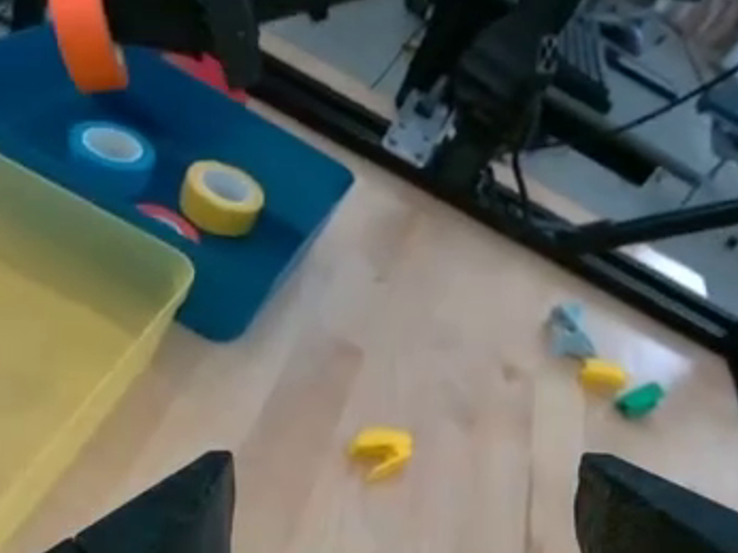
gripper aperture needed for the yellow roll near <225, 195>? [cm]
The yellow roll near <225, 195>: about 5.7 centimetres.
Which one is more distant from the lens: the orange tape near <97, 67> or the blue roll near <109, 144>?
The blue roll.
